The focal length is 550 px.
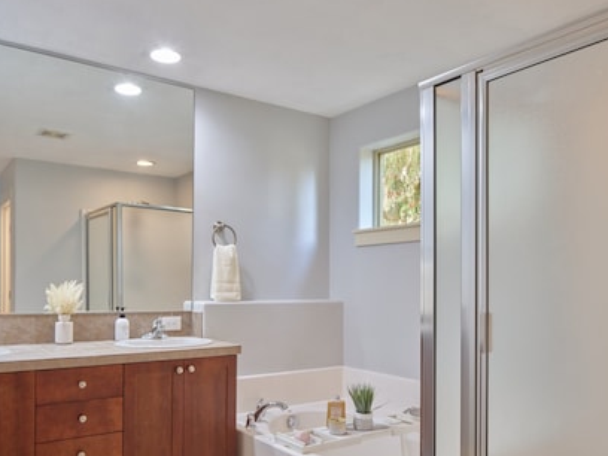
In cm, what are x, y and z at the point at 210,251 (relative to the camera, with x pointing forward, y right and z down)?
(344, -59, 15)

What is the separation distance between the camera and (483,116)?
1.87 metres

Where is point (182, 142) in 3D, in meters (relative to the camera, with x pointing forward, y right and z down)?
(3.37, -0.75, -0.52)

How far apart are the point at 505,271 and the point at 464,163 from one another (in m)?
0.40

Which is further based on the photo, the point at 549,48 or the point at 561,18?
the point at 561,18

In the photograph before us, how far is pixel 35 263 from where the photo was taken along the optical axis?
2826 mm

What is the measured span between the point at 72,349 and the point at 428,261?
1713 mm

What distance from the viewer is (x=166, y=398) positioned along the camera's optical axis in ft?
8.51

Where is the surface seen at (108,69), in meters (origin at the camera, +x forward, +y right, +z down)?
(3.08, -1.10, -0.89)

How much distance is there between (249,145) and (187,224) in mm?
693

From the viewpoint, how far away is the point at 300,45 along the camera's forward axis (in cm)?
284

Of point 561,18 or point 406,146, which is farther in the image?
point 406,146

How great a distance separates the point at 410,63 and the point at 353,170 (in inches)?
36.8

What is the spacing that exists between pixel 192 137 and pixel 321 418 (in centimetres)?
188

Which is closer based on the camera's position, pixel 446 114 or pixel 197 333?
pixel 446 114

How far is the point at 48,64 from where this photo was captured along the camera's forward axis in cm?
288

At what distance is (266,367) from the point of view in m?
3.49

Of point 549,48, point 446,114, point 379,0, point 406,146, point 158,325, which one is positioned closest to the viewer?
point 549,48

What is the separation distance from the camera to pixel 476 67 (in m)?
1.89

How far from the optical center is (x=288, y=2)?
241cm

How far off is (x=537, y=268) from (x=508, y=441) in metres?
0.54

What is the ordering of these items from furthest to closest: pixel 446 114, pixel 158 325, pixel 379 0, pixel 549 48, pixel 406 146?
pixel 406 146, pixel 158 325, pixel 379 0, pixel 446 114, pixel 549 48

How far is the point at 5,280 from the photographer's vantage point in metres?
2.74
